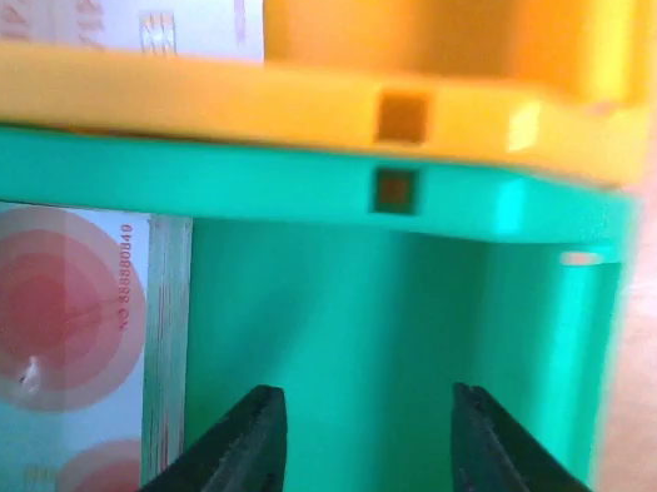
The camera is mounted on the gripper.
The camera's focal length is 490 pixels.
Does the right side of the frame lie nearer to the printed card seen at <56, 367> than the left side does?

No

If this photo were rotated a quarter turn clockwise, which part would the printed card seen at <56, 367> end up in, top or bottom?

Top

